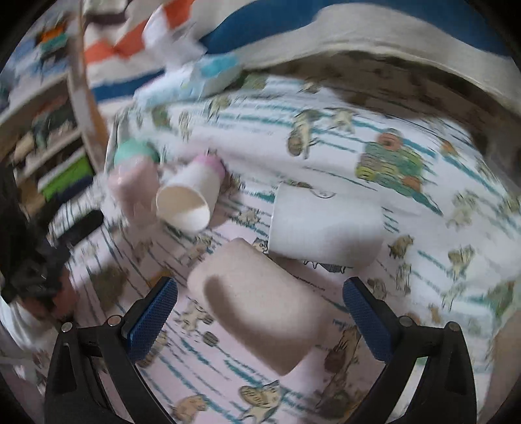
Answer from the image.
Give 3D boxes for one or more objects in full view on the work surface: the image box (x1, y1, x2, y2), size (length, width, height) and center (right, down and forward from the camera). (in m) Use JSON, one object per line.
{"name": "white cup", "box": [268, 184, 384, 269], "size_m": [0.109, 0.049, 0.080], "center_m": [0.066, 0.026, 0.197]}

